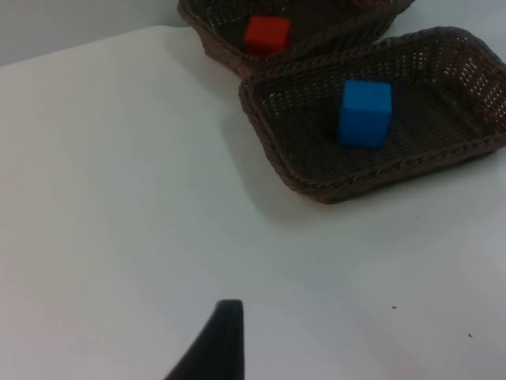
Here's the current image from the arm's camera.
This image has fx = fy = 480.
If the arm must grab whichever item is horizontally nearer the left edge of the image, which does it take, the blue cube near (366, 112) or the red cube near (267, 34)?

The red cube.

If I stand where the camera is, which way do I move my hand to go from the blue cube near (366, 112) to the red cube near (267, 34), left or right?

Left.

